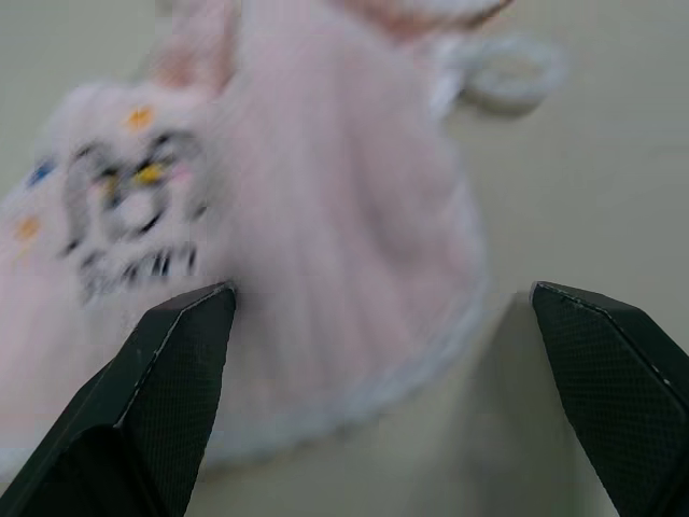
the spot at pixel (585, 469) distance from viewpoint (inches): 3.4
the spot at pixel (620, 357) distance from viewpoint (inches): 2.7
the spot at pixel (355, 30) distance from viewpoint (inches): 4.2
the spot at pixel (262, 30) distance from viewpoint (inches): 3.8
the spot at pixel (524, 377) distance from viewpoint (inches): 3.8
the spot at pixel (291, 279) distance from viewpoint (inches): 3.8
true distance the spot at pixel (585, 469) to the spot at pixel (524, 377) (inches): 0.8
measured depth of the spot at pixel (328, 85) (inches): 4.0
